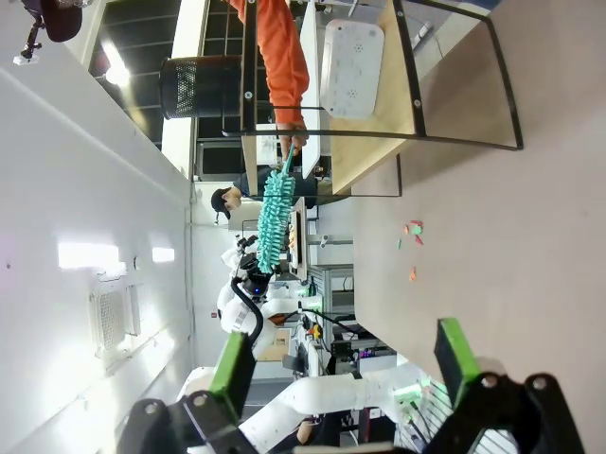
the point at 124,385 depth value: 3.18 meters
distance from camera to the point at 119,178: 3.44 meters
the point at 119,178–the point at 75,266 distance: 1.32 meters
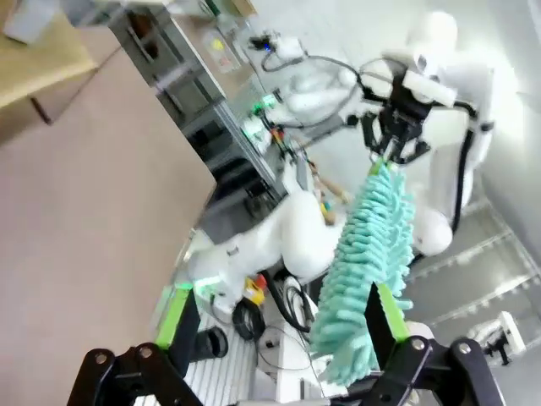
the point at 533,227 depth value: 1.80 meters
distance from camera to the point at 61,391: 0.29 meters
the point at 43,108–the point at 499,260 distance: 2.77 meters
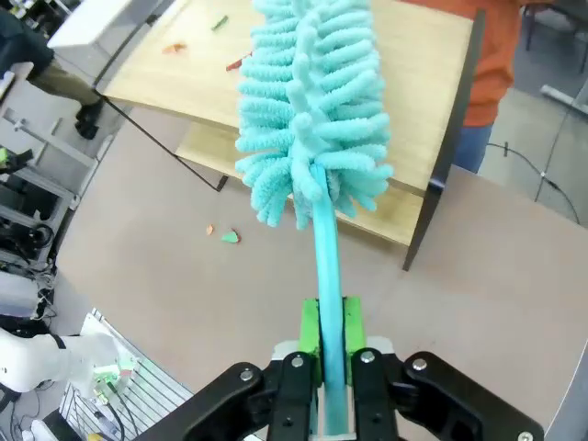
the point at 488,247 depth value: 0.48 meters
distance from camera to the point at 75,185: 2.00 meters
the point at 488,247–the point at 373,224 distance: 0.25 meters
